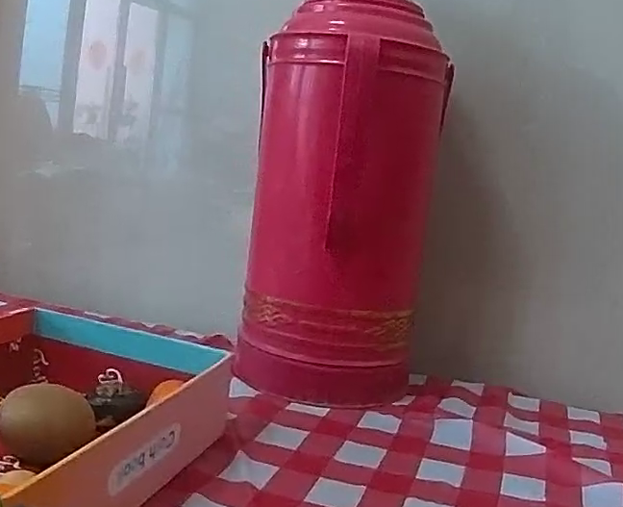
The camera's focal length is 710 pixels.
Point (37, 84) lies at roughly 78.0 centimetres from the camera.
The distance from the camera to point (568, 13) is 61.1 centimetres.
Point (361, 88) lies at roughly 48.1 centimetres from the camera.
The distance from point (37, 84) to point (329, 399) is 51.2 centimetres.
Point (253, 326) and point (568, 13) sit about 40.4 centimetres from each other.
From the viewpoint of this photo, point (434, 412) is 54.1 centimetres away.
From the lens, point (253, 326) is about 57.7 centimetres away.
